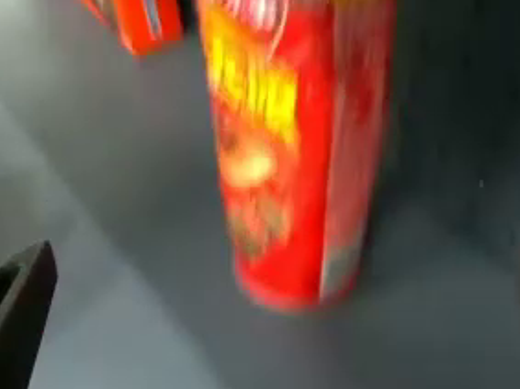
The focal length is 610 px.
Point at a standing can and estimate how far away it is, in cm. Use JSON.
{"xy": [294, 118], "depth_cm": 21.9}
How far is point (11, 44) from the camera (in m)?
0.479
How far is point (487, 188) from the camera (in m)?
0.293
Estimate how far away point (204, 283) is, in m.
0.327
